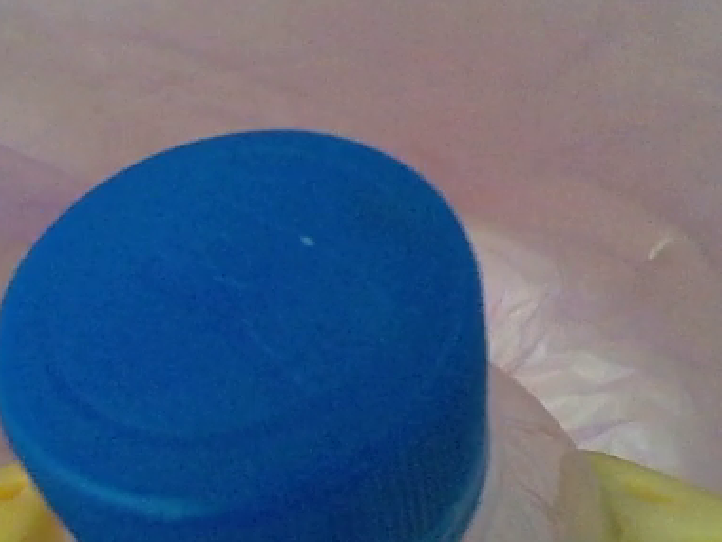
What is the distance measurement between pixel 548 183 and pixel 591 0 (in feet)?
0.264

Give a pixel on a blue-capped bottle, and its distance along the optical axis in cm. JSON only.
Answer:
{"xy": [242, 381], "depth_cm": 5.9}

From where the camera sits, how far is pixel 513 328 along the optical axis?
28.8 centimetres

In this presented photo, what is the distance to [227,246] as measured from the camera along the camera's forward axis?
67mm

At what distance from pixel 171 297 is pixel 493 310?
235 mm

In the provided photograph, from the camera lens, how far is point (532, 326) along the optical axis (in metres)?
0.294

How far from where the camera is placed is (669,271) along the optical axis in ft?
0.726

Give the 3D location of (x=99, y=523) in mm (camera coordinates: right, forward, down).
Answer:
(-20, 57, 19)

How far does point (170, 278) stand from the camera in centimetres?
6.5

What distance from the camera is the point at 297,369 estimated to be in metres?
0.059

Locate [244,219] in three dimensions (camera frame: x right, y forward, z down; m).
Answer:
(-0.011, 0.068, -0.005)

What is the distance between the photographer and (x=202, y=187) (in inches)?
2.81

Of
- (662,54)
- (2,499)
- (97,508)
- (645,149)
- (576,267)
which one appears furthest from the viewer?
(576,267)

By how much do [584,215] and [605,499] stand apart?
0.156 m

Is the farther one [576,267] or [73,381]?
[576,267]

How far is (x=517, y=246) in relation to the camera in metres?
0.269
